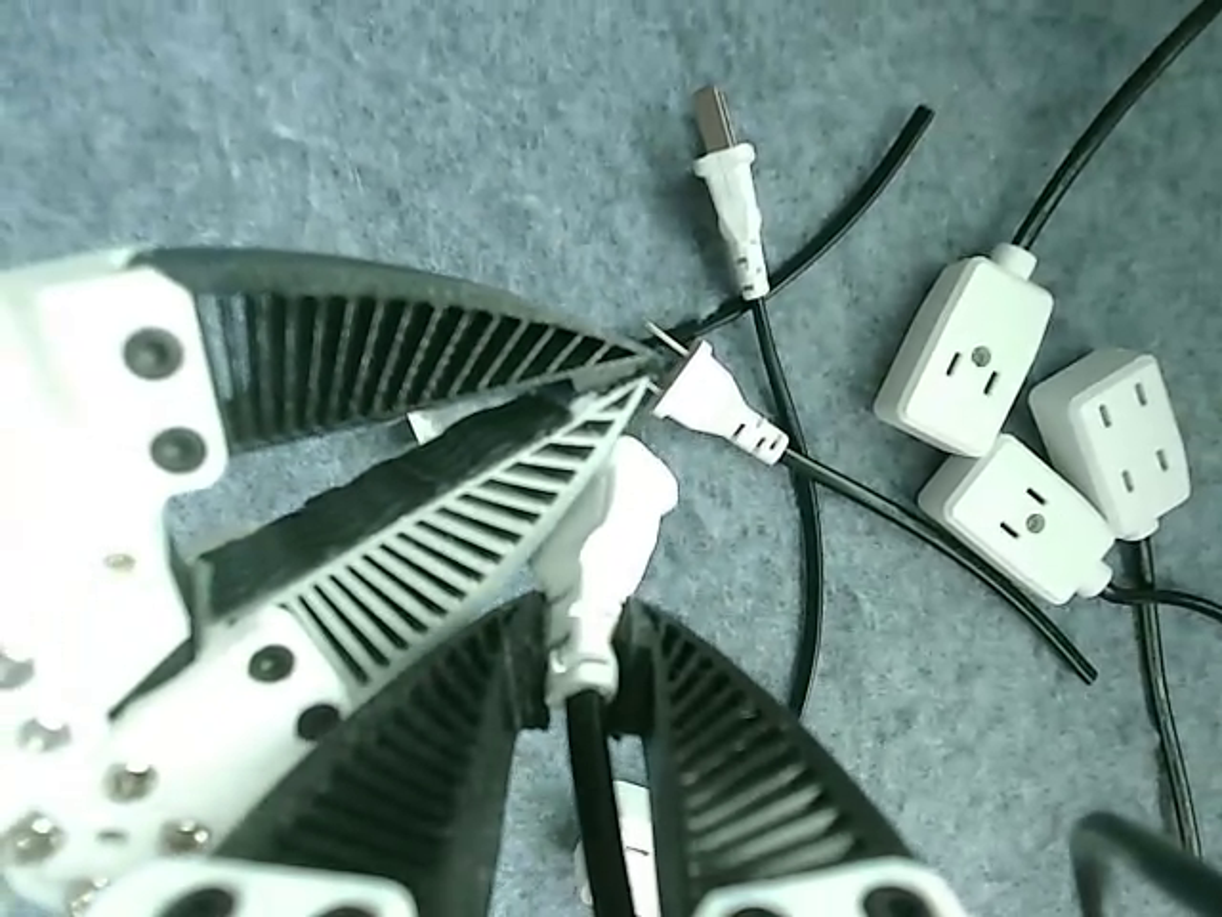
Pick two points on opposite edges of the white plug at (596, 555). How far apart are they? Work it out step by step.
True span ≈ 4.0 cm
Edge pixels: (547, 702), (636, 439)
Span in the image = √((636 - 547)² + (702 - 439)²) = 278 px
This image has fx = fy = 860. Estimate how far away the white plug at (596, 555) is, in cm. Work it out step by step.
Depth = focal length · true span / span in the image = 860 · 4.0 / 278 = 12.4 cm
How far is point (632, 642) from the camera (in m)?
0.113
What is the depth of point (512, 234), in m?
0.228
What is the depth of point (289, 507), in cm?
23.0
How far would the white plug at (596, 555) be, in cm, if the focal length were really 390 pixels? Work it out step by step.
Depth = focal length · true span / span in the image = 390 · 4.0 / 278 = 5.6 cm
